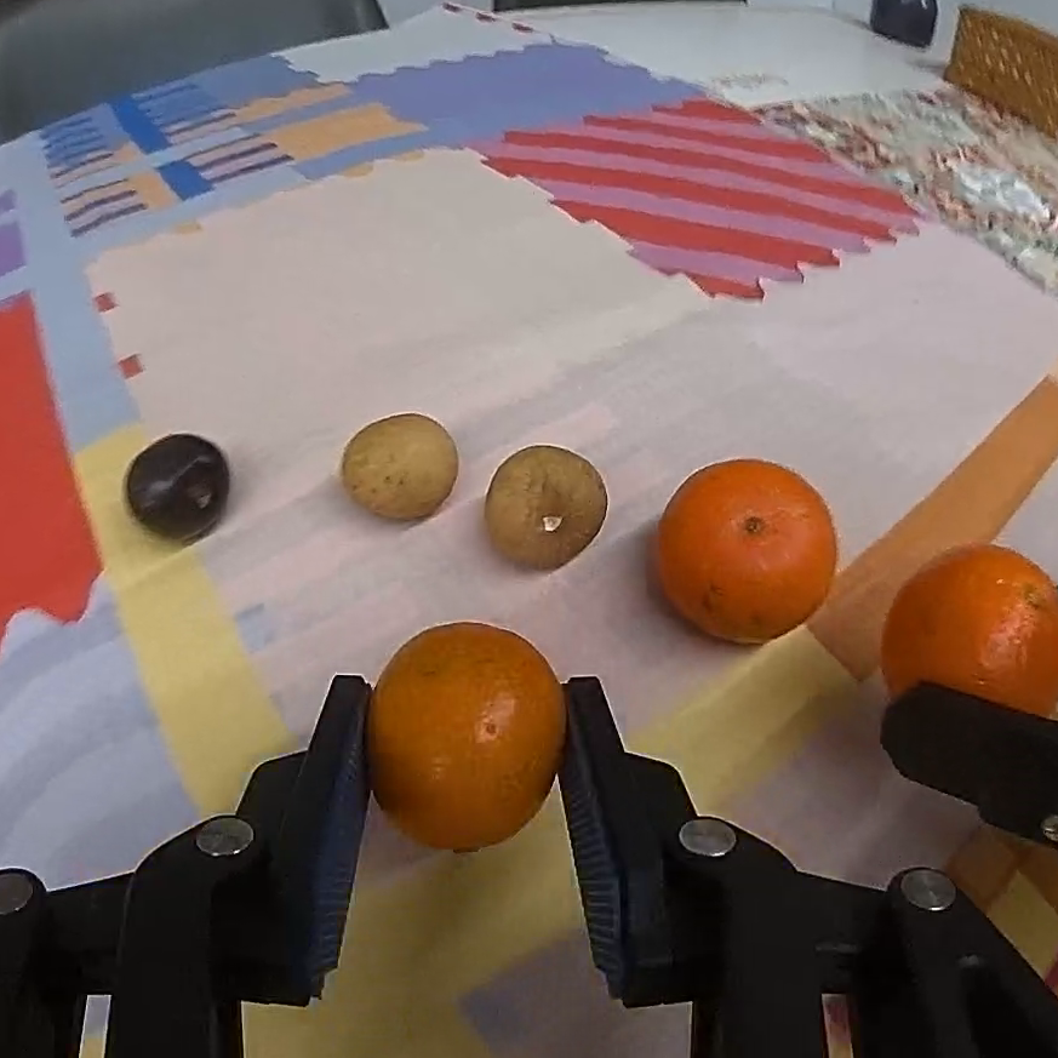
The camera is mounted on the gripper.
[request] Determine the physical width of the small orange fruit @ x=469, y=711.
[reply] Around 29 millimetres across.
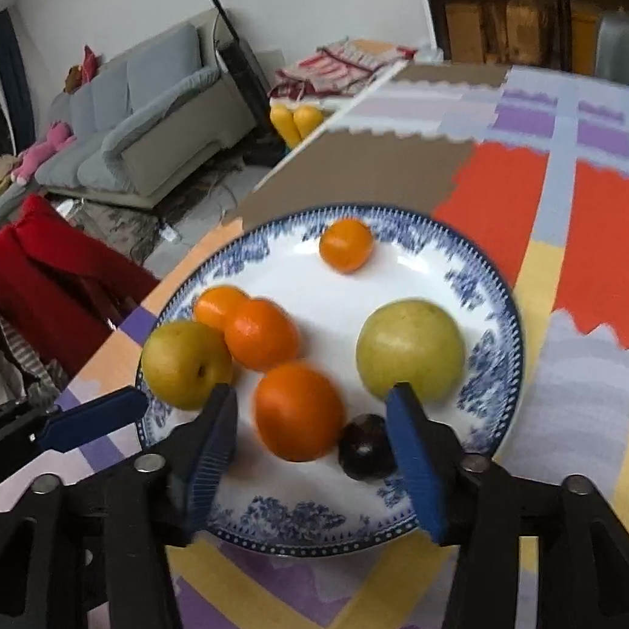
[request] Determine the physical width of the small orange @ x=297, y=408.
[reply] Around 38 millimetres across.
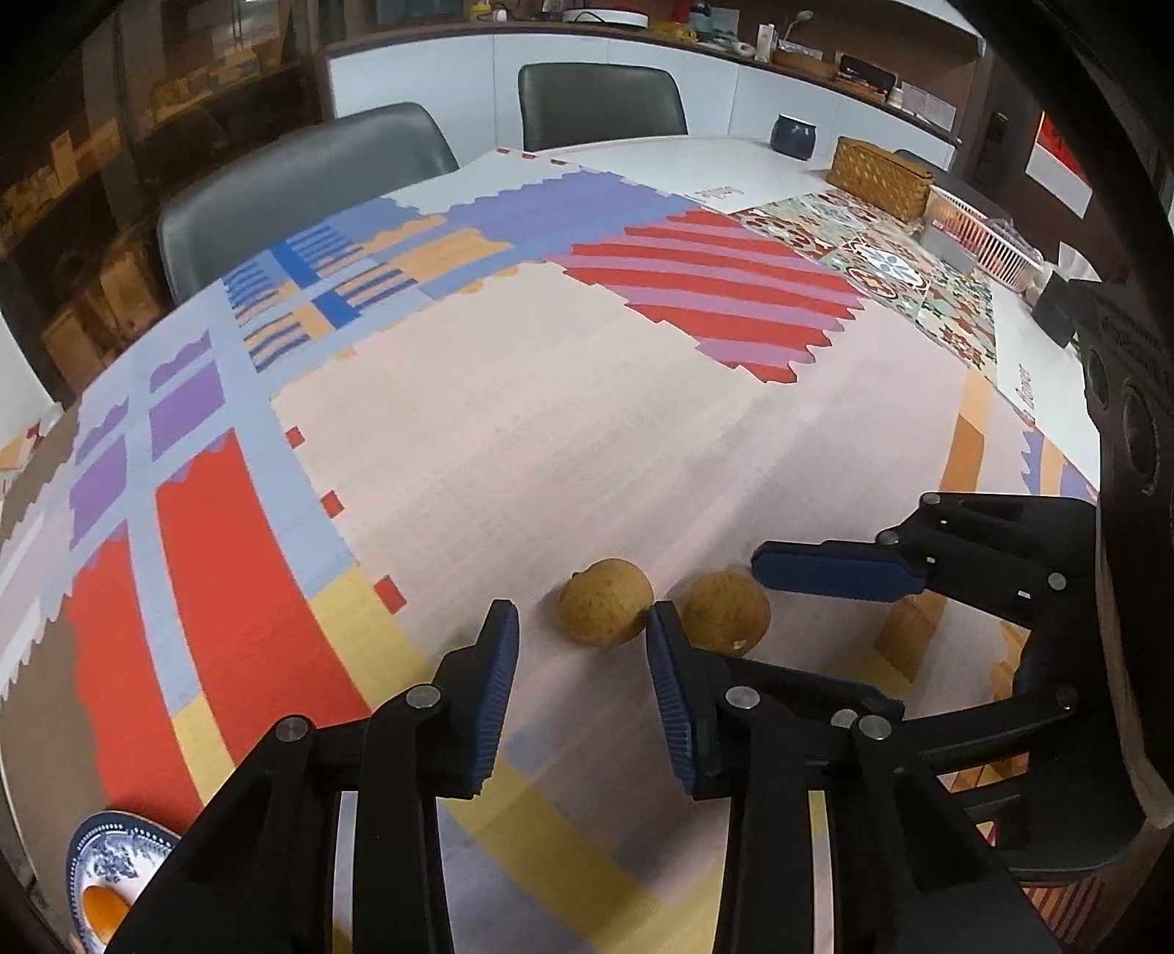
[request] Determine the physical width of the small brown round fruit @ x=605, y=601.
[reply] Around 27 millimetres across.
